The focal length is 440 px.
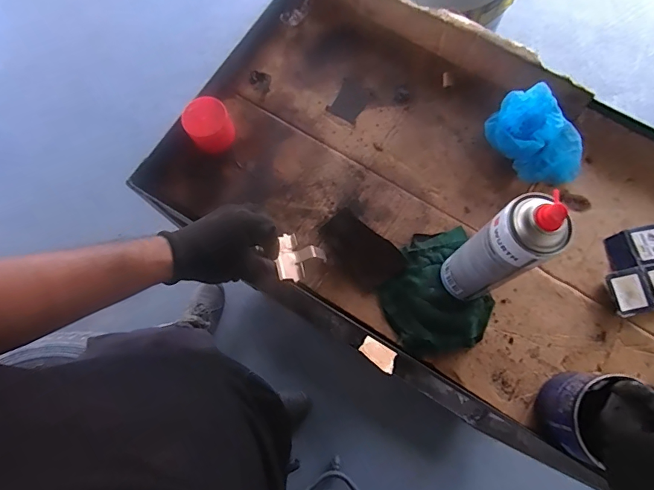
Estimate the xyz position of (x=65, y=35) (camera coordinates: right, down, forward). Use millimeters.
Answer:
(-1046, -836, 1747)

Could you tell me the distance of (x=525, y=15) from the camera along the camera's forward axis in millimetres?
1615

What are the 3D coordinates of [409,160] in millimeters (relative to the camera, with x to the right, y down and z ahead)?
(123, -124, 648)

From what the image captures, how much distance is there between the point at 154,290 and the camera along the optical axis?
52.84 inches

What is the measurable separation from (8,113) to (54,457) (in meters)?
1.840

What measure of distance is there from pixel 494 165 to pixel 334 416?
3.586ft

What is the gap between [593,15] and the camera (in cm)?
167.0

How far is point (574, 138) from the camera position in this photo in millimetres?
609

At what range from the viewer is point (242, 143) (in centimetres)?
66.5

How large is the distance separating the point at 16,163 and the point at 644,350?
1.886 meters

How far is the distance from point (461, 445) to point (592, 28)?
5.157ft

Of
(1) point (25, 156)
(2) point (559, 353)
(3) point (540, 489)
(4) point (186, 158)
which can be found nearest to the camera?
(2) point (559, 353)

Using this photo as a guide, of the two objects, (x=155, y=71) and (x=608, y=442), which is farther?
(x=155, y=71)

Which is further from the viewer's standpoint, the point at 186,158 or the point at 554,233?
the point at 186,158

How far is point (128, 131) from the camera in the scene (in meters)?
1.600

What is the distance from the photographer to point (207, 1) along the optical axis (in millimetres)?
1664

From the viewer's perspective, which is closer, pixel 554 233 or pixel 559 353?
pixel 554 233

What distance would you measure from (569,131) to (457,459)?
3.483ft

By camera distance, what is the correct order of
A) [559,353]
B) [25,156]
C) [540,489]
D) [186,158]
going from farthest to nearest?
[25,156], [540,489], [186,158], [559,353]

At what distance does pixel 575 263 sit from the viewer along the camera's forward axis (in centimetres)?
60.2

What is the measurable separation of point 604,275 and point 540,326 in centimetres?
11.2

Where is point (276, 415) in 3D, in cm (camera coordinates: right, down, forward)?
(-6.9, 23.0, 58.4)

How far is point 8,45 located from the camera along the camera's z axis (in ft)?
5.688
